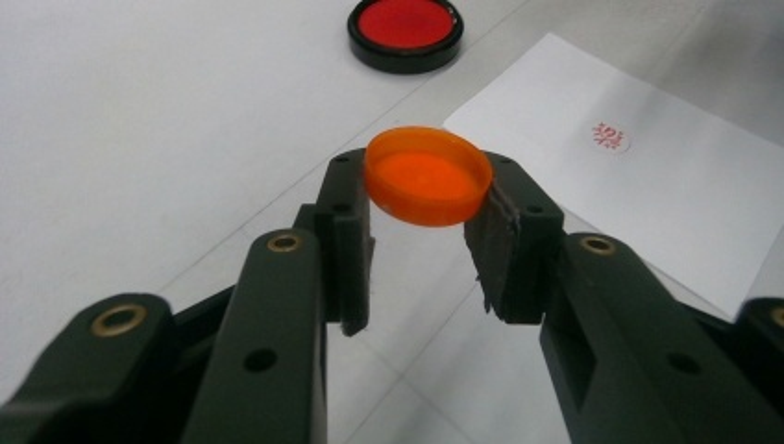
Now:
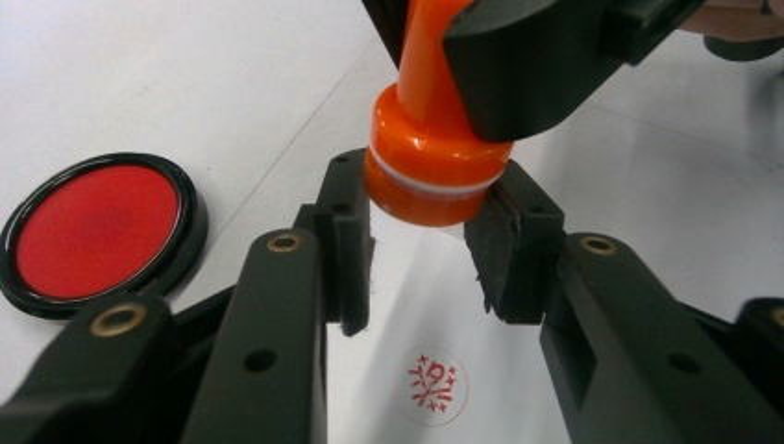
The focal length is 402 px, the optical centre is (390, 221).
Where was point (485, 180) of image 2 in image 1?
on the gripper
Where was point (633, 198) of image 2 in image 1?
[763, 76]
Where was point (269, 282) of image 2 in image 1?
on the gripper
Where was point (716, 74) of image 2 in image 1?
out of view
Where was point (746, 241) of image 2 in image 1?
out of view
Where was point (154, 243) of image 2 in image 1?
[441, 33]
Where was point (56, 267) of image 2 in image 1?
[385, 33]
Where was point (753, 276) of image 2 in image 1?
out of view
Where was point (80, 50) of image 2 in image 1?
out of view
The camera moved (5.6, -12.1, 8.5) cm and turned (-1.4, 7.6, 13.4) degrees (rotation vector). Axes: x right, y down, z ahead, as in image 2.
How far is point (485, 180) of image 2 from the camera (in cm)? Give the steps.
Match in image 1: it moves with the camera, so can't triangulate
Estimated depth ≈ 8.1 cm
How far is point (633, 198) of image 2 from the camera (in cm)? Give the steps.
Match in image 1: (763, 76)
Lens distortion: small
Without the rotation = (763, 76) rotated by (1.4, -7.6, -13.4) degrees = (639, 10)
Shift in y = 10 - 198 = -188 px
Pixels from centre = 10 - 221 = -211 px
Depth = (focal length * move down - pixels from centre * move ahead) / shift = (402 * (-12.1) - (-211) * 8.5) / (-188) = (-4864.2 - (-1793.5)) / (-188) = -3070.7 / (-188) = 16.3 cm
